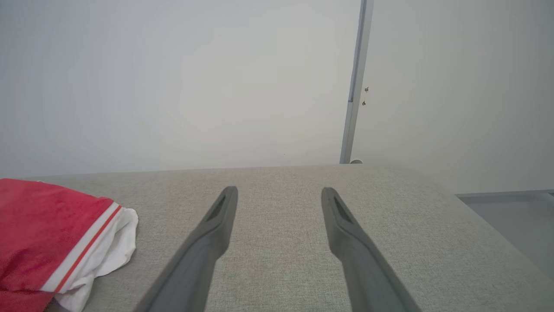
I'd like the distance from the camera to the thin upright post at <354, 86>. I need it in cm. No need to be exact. 57 cm
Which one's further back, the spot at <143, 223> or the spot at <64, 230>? the spot at <143, 223>
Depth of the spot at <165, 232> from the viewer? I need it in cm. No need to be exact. 27 cm
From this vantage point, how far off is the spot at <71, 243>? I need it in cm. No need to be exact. 20 cm
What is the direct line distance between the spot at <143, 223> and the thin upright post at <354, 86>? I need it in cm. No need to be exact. 56 cm
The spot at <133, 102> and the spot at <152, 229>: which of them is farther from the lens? the spot at <133, 102>
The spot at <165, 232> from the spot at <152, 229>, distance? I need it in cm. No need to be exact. 2 cm
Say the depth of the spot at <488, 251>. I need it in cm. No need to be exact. 24 cm
